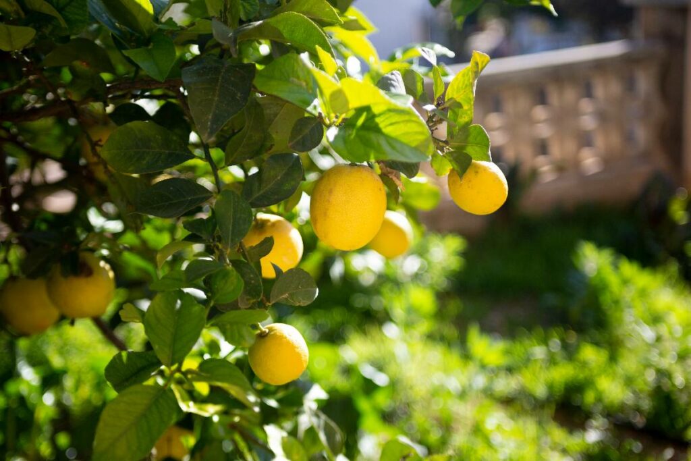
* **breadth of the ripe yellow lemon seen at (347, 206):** 7.1 cm.
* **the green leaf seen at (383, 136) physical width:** 4.4 cm.
